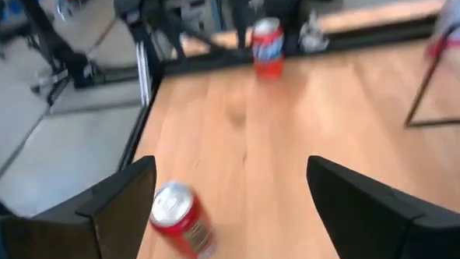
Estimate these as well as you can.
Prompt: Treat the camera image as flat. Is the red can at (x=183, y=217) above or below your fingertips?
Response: below

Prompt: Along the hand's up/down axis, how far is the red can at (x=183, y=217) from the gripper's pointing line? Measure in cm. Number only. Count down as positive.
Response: +14.1

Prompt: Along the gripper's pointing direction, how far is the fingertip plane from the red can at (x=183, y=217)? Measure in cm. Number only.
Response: 13.0

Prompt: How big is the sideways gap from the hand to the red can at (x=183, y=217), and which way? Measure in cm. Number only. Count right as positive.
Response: -4.2

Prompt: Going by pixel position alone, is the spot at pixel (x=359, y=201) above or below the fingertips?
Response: below

